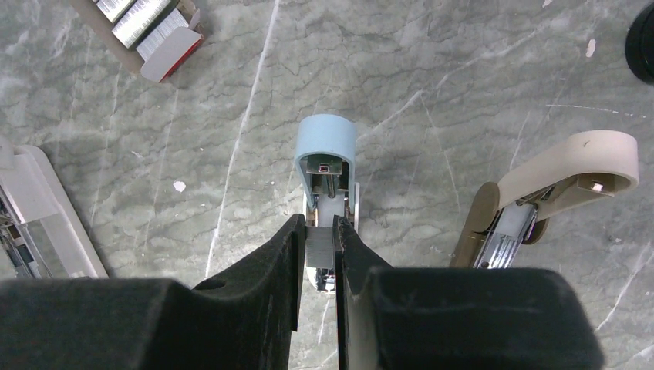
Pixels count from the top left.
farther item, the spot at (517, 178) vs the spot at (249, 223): spot at (249, 223)
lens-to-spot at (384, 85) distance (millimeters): 173
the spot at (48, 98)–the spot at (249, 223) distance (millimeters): 135
